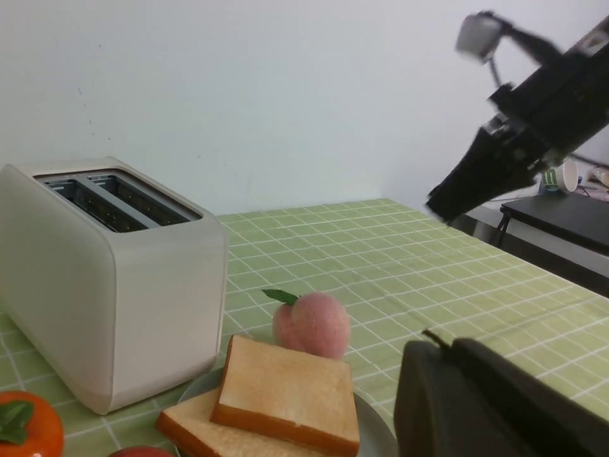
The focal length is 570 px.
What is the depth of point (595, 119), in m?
0.362
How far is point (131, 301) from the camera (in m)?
0.430
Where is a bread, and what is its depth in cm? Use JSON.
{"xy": [286, 400], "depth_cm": 46.5}
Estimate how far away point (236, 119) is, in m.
0.899
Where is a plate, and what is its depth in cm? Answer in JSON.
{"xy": [379, 437], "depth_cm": 48.3}
